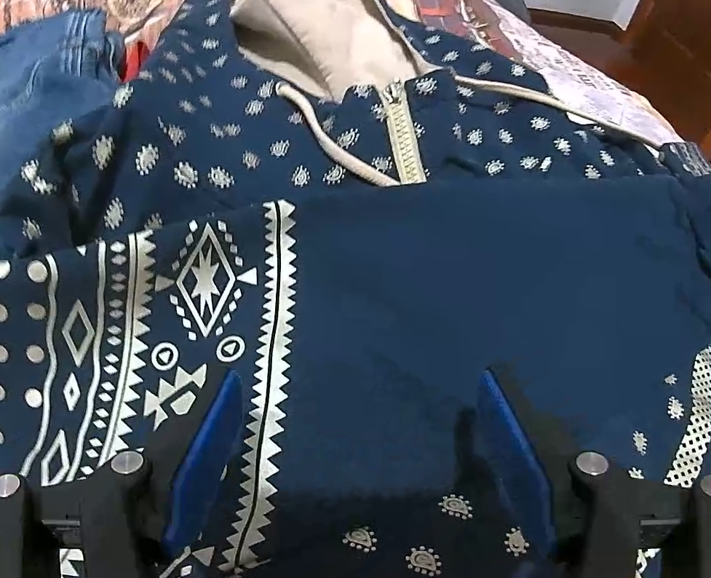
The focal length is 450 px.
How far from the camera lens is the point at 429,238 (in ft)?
0.65

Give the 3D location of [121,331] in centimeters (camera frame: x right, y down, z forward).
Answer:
(-9.7, 1.9, 16.7)

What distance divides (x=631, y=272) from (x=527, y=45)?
34.9 cm

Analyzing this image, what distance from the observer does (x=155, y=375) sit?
16.5 centimetres

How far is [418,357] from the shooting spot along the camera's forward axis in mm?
166

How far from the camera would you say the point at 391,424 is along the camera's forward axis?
0.492 feet

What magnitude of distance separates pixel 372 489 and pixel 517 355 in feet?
0.26

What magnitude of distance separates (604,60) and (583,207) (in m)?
1.82

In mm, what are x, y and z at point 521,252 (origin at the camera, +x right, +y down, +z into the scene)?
(78, -17, 199)

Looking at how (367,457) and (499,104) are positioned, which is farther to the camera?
(499,104)

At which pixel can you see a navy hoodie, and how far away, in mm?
(432, 287), 184 mm

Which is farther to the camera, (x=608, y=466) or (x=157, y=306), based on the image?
(x=157, y=306)

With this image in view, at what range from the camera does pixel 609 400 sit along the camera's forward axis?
0.518 feet

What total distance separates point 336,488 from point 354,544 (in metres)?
0.02

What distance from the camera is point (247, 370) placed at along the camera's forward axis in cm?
16.1

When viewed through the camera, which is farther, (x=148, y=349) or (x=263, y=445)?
(x=148, y=349)

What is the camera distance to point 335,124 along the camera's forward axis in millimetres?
222

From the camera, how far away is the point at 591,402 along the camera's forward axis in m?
0.16

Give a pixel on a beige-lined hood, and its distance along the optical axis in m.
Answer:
(302,9), 0.232 m
